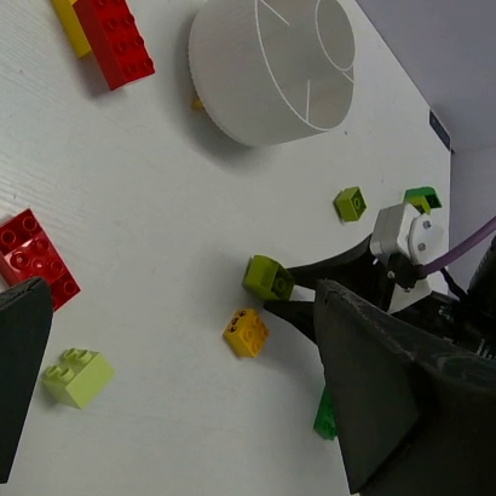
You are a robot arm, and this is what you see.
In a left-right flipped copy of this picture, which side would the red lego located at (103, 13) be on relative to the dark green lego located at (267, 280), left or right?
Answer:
Right.
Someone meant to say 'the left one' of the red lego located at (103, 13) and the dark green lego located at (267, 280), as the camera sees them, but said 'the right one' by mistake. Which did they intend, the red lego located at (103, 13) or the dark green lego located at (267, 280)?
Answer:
The red lego.
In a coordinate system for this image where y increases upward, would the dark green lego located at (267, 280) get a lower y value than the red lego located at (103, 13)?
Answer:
Yes.
